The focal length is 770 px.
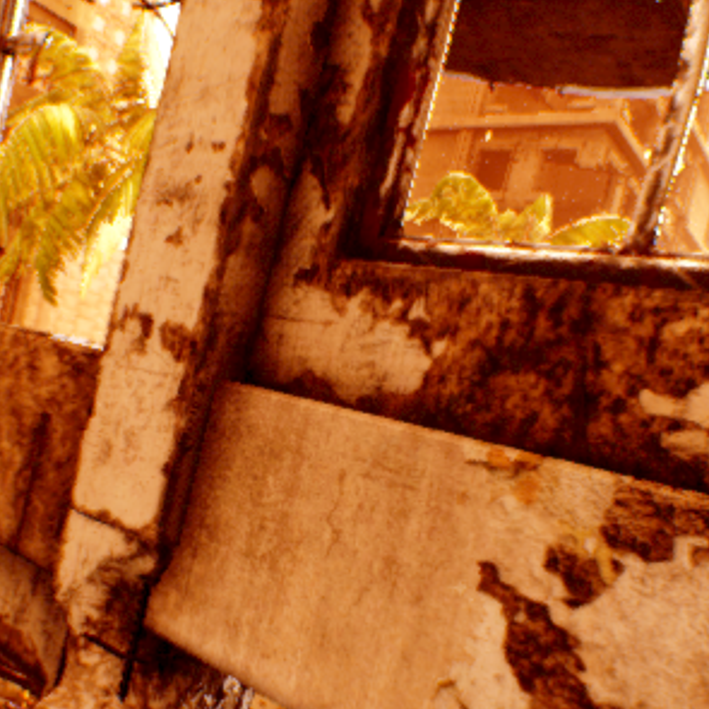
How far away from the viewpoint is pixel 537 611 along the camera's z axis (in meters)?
1.38

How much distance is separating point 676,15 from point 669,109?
11.6ft

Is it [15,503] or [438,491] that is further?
[15,503]

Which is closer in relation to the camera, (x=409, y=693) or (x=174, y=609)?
(x=409, y=693)

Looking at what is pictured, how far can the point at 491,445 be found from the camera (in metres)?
1.51

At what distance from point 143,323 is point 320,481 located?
27.4 inches

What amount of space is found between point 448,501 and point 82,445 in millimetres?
1102

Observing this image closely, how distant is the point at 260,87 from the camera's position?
195cm

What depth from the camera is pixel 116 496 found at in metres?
1.97

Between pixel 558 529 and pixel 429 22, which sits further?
pixel 429 22

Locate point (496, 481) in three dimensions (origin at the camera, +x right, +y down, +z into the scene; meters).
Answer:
(0.27, 0.25, 1.47)

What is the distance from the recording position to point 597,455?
1.50 meters

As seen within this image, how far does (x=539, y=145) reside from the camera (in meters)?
27.5

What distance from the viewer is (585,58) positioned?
17.5 feet

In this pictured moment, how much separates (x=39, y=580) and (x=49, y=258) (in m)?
13.6

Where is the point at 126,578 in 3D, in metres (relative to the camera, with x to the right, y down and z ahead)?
(-0.61, 0.60, 1.94)

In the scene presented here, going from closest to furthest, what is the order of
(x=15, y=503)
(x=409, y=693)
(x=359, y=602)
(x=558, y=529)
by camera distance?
1. (x=558, y=529)
2. (x=409, y=693)
3. (x=359, y=602)
4. (x=15, y=503)

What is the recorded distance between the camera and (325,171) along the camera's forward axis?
202cm

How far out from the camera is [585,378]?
5.07 feet

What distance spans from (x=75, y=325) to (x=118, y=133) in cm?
5930

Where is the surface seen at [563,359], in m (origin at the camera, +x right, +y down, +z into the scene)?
(0.41, 0.02, 1.58)

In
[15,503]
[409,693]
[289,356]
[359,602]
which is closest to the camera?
[409,693]

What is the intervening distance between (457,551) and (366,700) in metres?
0.38
